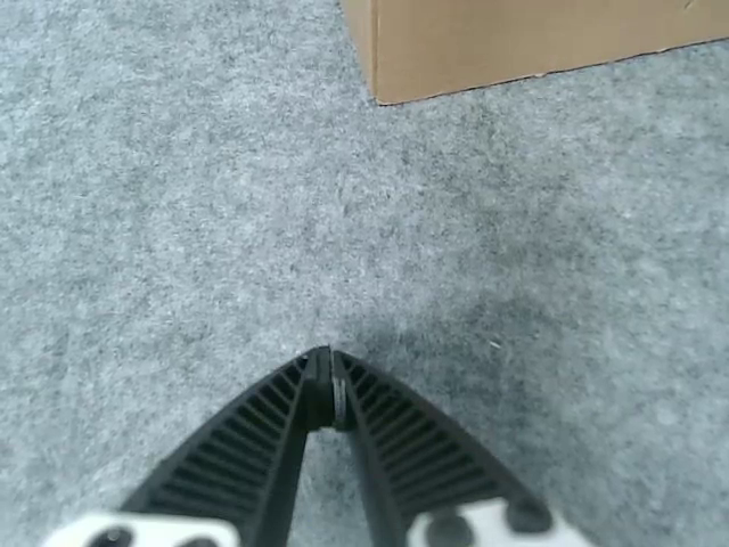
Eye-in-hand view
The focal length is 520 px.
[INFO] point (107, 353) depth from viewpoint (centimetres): 16
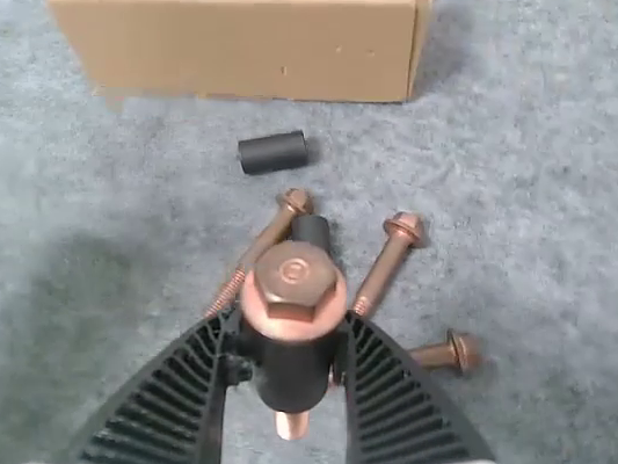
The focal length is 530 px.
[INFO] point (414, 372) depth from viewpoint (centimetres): 10
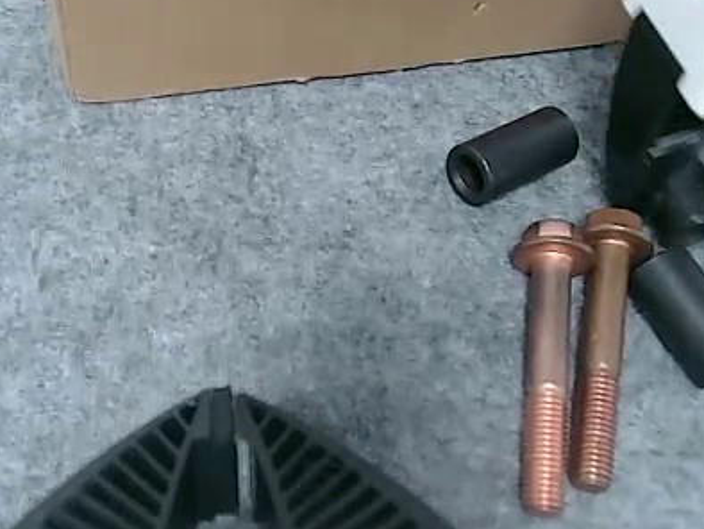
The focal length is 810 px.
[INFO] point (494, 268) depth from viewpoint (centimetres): 21
